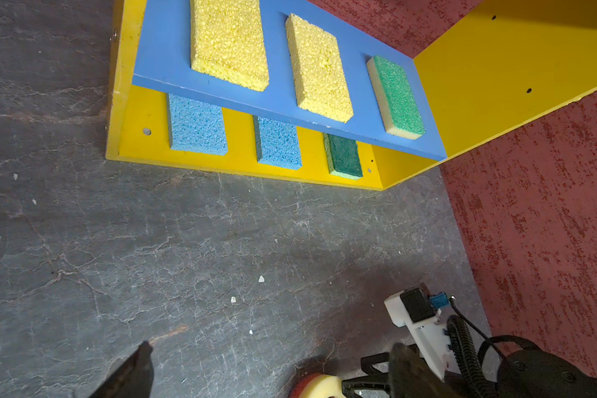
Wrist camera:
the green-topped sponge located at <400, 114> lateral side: Right
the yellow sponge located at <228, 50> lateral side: Left
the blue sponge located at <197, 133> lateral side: Left
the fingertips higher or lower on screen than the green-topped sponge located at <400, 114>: Lower
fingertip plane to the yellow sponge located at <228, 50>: 23.6 cm
